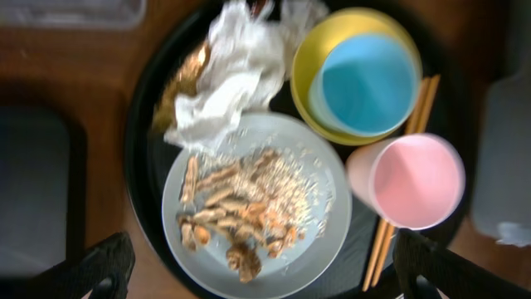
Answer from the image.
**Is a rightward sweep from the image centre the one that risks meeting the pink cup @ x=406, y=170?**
yes

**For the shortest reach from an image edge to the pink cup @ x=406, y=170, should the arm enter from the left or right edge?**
right

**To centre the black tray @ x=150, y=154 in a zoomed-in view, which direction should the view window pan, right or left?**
left

